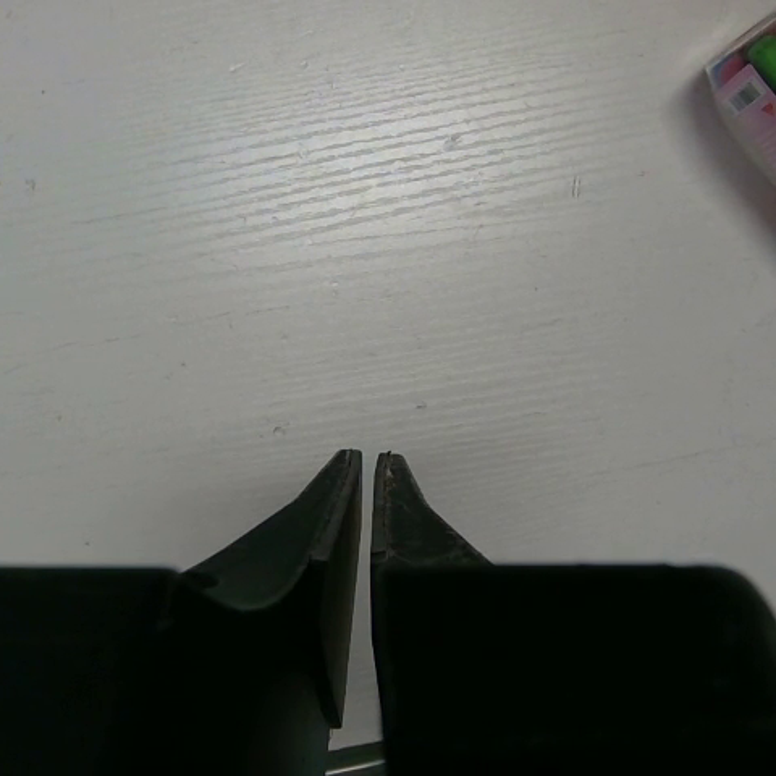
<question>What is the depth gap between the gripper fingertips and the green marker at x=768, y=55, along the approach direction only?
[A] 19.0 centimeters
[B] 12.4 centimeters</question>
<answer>[B] 12.4 centimeters</answer>
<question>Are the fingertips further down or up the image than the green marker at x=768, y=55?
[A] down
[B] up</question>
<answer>[A] down</answer>
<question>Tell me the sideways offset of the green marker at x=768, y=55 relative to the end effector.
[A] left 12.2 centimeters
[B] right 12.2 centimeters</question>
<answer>[B] right 12.2 centimeters</answer>
